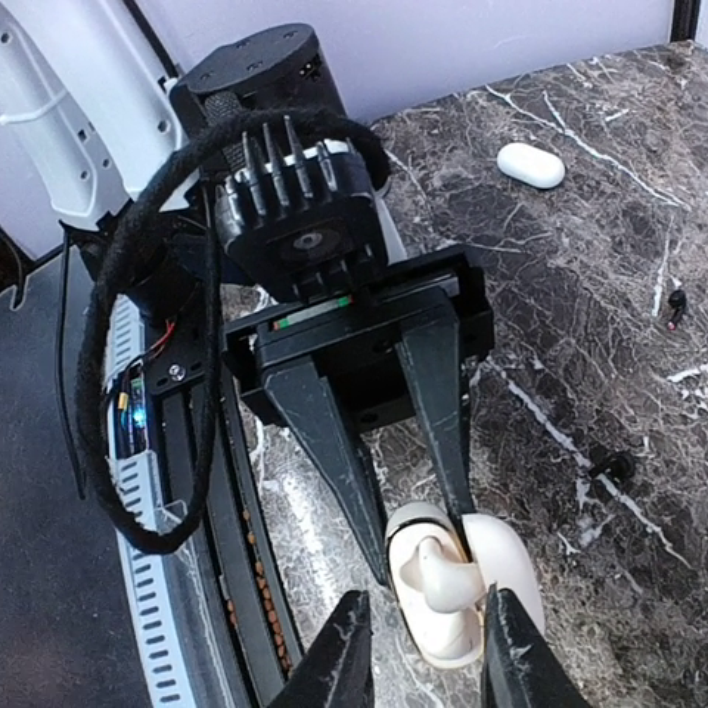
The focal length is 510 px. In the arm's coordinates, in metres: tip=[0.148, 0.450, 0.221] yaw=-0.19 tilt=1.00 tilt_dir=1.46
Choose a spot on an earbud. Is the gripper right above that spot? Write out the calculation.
Earbud: pixel (443, 570)
Where the gripper would land: (445, 617)
Gap right in the image ≈ 0.000 m
Gap up in the image ≈ 0.013 m
Image right, in the arm's axes = (cos(yaw), sin(yaw)) = (cos(-0.19), sin(-0.19)) = (0.982, -0.189)
Image up, in the arm's axes = (-sin(yaw), cos(yaw)) = (0.189, 0.982)
Move = gap right · image right + gap up · image up = 0.000 · (0.982, -0.189) + 0.013 · (0.189, 0.982) = (0.002, 0.013) m
Target = tip + move = (0.148, 0.450) + (0.002, 0.013) = (0.150, 0.463) m
Distance to move = √(0.002² + 0.013²) = 0.013 m
Lined up (within 0.02 m)? 0.013 < 0.02, so yes
